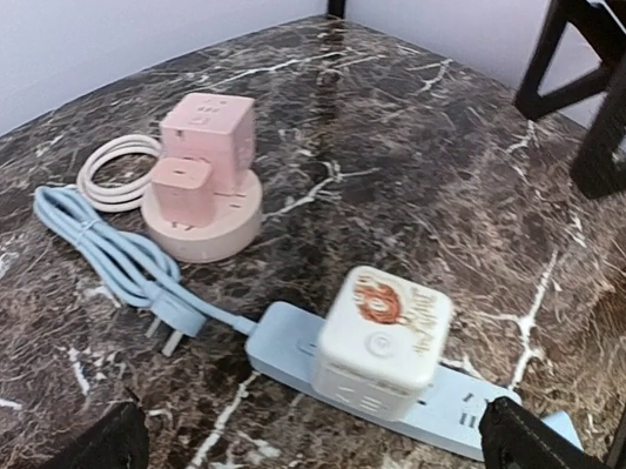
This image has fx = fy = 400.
Does the pink socket cube @ (209, 128) lie within pixel columns width / 2 to width?
no
Tearing strips off a print of this image starting at its top, which of the white plug cube @ (384, 332) or the pink socket cube @ (209, 128) is torn away first?
the pink socket cube
Looking at the front of a transparency of this image, is the light-blue power strip @ (444, 420) on the left or right of the pink socket cube @ (209, 128)?
right
If the robot shifts sideways to the camera's right, does it go toward or away from the light-blue power strip @ (444, 420)?
toward
A laser rangefinder at the camera fires one pulse that strikes both the pink socket cube @ (209, 128) and the white plug cube @ (384, 332). Does the reflection off the pink socket cube @ (209, 128) come back later?
yes
If the robot collected items in top-down order as shown in the photo, which of the white plug cube @ (384, 332) or the light-blue power strip @ (444, 420) would be collected later?
the light-blue power strip
